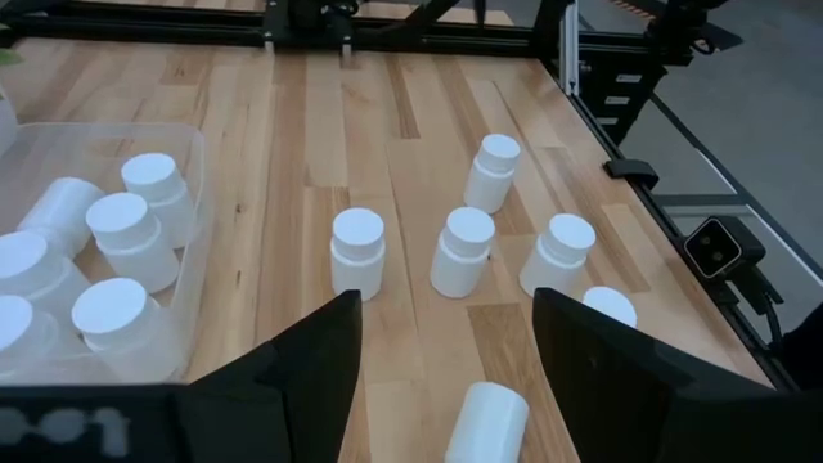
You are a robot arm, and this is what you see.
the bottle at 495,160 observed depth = 36.8 cm.
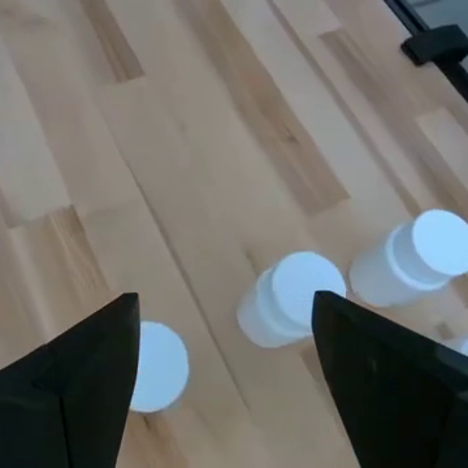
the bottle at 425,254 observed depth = 20.9 cm.
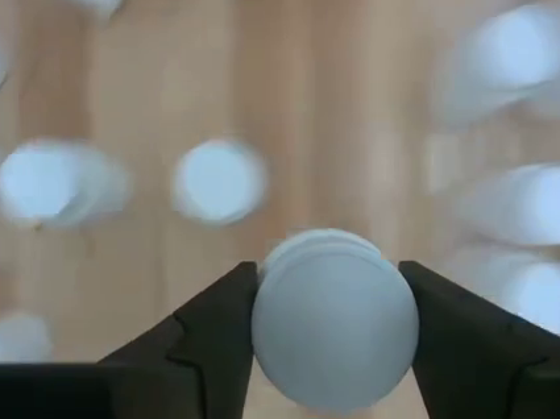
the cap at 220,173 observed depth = 19.5 cm.
